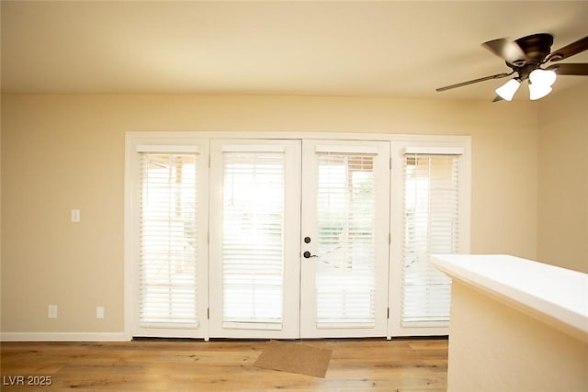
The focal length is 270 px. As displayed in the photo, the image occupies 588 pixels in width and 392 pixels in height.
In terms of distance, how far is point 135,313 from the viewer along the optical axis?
106 inches

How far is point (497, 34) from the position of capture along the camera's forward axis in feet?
5.40

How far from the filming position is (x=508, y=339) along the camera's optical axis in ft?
2.30

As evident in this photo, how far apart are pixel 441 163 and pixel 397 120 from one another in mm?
622

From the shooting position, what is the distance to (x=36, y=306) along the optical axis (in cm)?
270

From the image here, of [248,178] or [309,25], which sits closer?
[309,25]

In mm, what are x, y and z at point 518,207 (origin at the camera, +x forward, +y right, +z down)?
(2777, 2303, 113)

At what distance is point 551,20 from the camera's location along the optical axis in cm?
151

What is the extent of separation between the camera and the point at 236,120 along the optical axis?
2721 mm

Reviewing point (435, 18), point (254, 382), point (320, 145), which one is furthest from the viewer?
point (320, 145)

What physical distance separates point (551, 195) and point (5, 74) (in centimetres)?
505

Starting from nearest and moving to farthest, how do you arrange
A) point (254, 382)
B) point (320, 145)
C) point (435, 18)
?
point (435, 18), point (254, 382), point (320, 145)

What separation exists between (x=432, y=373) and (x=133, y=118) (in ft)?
11.8

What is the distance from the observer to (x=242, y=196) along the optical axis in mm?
2686

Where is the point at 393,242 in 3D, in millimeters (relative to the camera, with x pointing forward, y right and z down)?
(2727, 1003, 472)

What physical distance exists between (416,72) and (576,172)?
5.63 feet

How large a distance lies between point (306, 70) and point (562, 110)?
8.00ft

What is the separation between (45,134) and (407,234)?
378 centimetres

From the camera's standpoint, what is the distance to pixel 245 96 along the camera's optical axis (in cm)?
272

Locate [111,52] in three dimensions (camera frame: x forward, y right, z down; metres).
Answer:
(1.94, -1.30, -1.02)

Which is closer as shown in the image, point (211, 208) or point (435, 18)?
point (435, 18)

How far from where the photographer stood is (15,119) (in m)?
2.71
